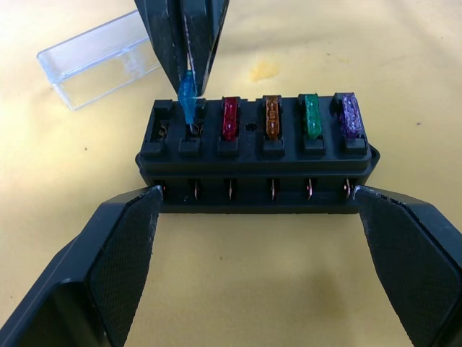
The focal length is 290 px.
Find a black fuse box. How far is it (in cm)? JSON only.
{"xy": [209, 173], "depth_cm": 11.7}
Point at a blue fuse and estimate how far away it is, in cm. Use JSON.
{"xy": [186, 92], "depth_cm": 10.8}
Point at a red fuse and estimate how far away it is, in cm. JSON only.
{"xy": [229, 115], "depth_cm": 12.1}
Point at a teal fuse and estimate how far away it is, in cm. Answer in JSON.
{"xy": [312, 122], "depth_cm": 11.6}
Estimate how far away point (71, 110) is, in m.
0.177
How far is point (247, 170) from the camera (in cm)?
11.5
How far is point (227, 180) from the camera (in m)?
0.121
